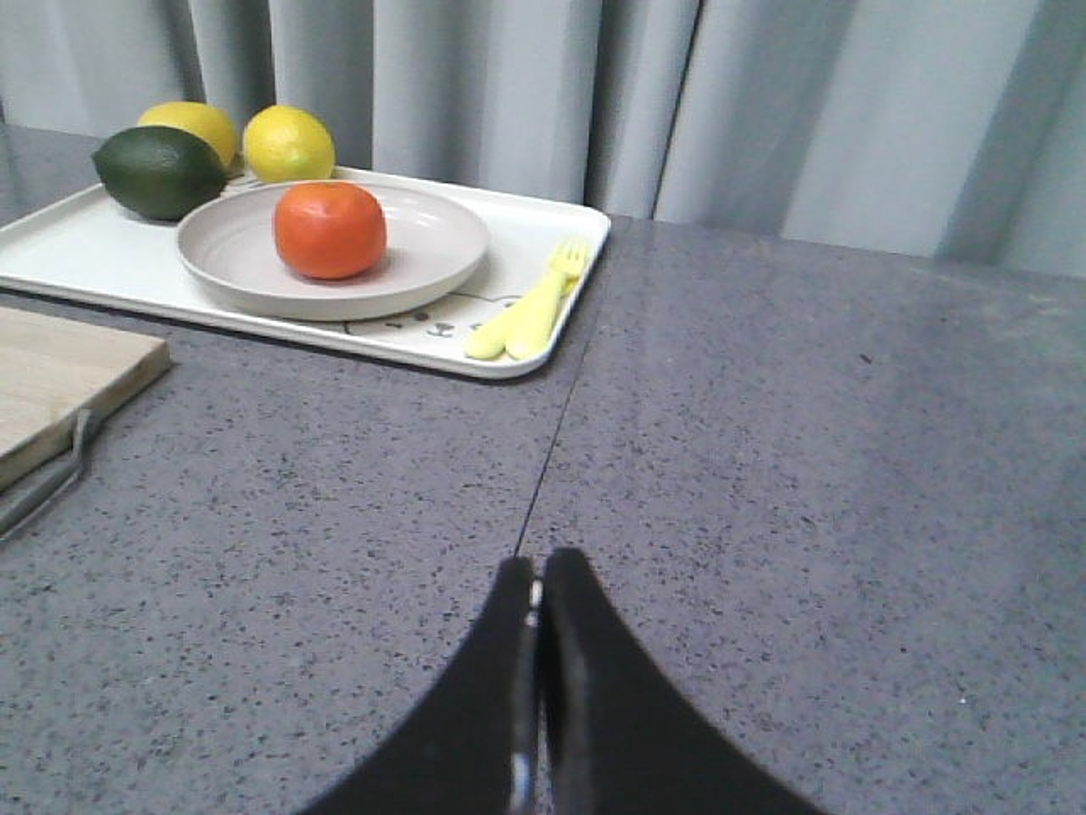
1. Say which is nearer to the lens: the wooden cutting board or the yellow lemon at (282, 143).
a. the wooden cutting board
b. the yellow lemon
a
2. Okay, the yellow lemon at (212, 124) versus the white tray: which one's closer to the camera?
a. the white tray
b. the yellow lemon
a
